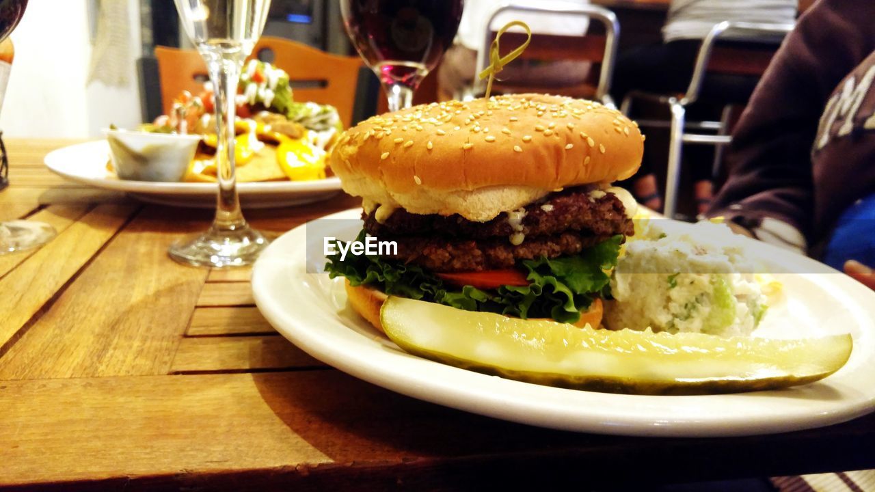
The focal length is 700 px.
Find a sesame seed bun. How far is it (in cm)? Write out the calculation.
Position in the image: (484, 154)
Endpoints: (331, 167), (641, 139)
Apparent size = √((641 − 331)² + (167 − 139)²) = 311 px
Physical size ≈ 12.3 cm
Distance from the camera = focal length × physical size ÷ apparent size = 700 × 12.3 ÷ 311 = 27.7 cm
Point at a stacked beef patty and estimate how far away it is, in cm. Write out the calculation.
Position in the image: (504, 231)
Endpoints: (370, 234), (630, 221)
Apparent size = √((630 − 370)² + (234 − 221)²) = 260 px
Physical size ≈ 10.5 cm
Distance from the camera = focal length × physical size ÷ apparent size = 700 × 10.5 ÷ 260 = 28.3 cm
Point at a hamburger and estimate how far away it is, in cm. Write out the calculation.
Position in the image: (491, 204)
Endpoints: (362, 214), (630, 196)
Apparent size = √((630 − 362)² + (214 − 196)²) = 269 px
Physical size ≈ 10.7 cm
Distance from the camera = focal length × physical size ÷ apparent size = 700 × 10.7 ÷ 269 = 27.8 cm
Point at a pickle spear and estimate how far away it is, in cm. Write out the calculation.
Position in the image: (607, 352)
Endpoints: (387, 332), (835, 370)
Apparent size = √((835 − 387)² + (370 − 332)²) = 450 px
Physical size ≈ 13.6 cm
Distance from the camera = focal length × physical size ÷ apparent size = 700 × 13.6 ÷ 450 = 21.2 cm
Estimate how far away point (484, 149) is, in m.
0.26
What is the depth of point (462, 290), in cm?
27.5
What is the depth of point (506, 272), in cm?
28.0
